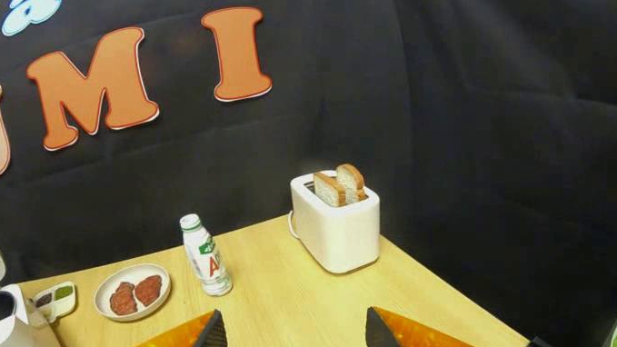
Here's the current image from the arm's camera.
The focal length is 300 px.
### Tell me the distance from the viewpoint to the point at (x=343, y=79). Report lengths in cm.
86.3 cm

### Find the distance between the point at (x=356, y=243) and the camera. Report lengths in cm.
50.6 cm

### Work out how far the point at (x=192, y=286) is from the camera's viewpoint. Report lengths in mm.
551 mm

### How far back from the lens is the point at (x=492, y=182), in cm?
73.1 cm

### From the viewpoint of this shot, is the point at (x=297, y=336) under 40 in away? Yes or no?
yes

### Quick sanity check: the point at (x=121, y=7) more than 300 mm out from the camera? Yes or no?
yes

